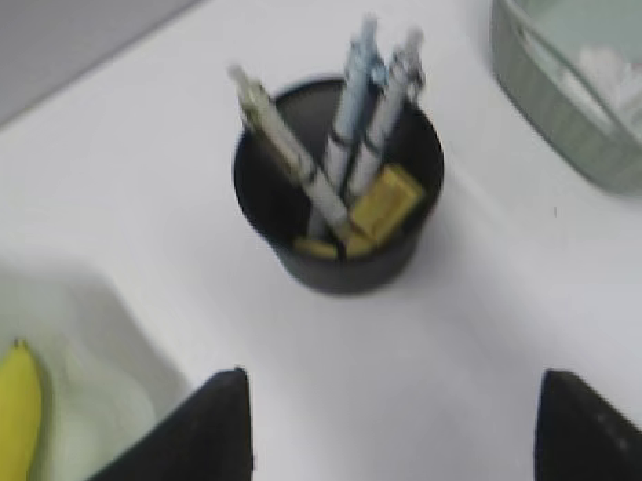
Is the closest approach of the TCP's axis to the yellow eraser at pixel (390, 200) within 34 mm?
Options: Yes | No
Yes

